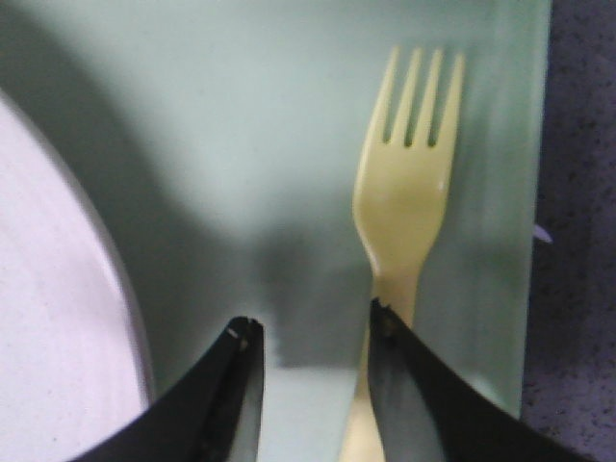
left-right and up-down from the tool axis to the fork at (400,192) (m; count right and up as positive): 0.023, 0.033
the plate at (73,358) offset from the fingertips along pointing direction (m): 0.021
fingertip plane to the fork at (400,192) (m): 0.024
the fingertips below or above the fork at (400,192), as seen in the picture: below
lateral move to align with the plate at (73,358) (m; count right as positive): -0.072
